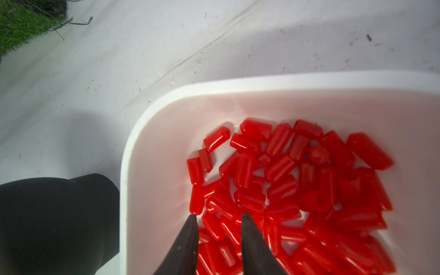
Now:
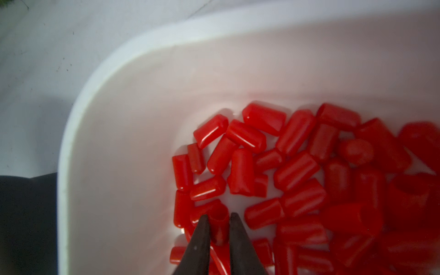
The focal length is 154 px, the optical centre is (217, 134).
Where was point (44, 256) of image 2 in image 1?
[89, 238]
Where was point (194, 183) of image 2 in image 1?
[205, 179]
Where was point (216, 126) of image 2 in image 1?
[221, 135]
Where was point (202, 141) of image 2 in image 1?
[210, 147]
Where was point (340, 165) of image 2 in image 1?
[309, 163]
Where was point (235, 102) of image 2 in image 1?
[235, 117]
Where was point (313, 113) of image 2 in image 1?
[291, 126]
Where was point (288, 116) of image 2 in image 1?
[273, 127]
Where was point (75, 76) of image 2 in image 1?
[103, 94]
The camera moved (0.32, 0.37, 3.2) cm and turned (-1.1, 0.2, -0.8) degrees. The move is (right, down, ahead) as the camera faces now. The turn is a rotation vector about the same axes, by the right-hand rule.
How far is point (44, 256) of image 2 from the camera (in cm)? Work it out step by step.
Match in image 1: (89, 238)
Lens distortion: small, but non-square pixels can throw off triangulation
Depth by eye: about 10.5 cm
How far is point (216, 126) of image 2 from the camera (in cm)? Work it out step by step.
Match in image 1: (221, 135)
Lens distortion: small
Corrected for the turn = (221, 135) rotated by (1.1, -0.2, 0.8) degrees = (220, 132)
Parallax in y = 132 - 126 = 6 px, too small to triangulate
Depth by eye: about 9.4 cm
